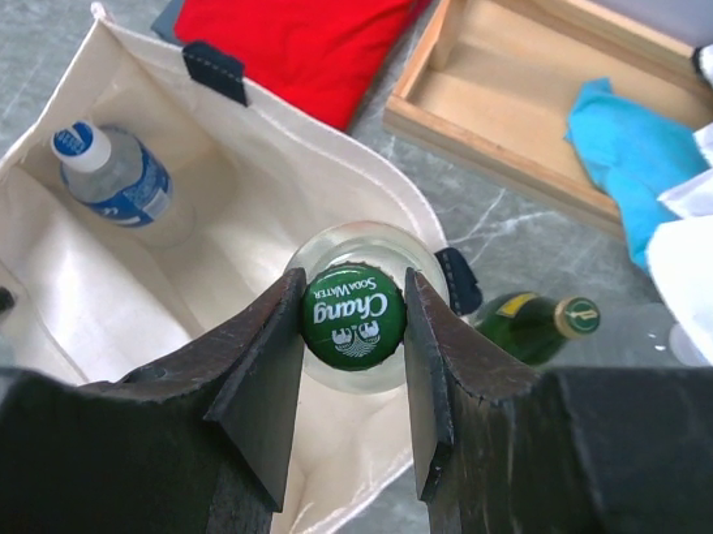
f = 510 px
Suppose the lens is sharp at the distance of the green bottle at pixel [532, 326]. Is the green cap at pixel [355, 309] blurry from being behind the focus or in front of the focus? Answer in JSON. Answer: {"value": "in front of the focus"}
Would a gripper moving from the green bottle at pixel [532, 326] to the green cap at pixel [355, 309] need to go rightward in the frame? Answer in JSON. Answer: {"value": "no"}
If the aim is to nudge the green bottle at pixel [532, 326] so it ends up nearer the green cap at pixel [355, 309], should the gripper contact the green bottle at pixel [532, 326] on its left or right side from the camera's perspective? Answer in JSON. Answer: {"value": "right"}
